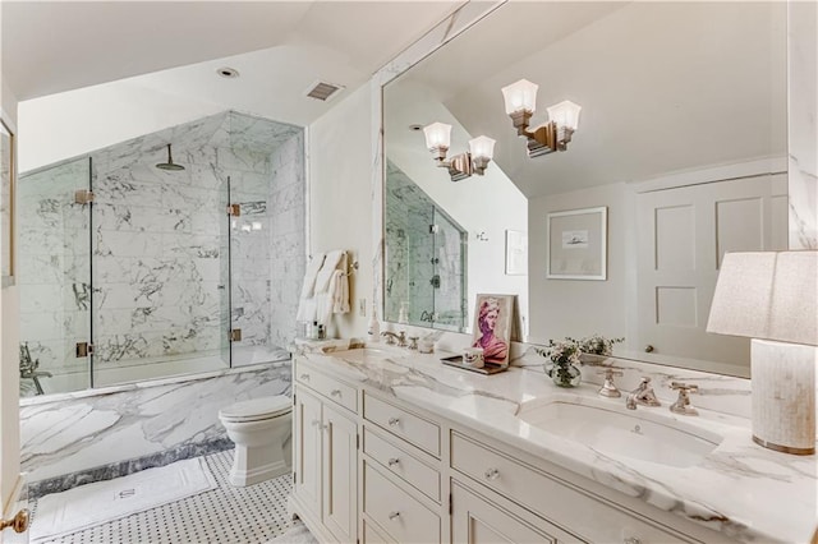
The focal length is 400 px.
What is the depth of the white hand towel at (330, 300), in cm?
263.5
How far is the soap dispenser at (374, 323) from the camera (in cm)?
235.7
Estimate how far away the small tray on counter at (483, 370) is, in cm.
160.8
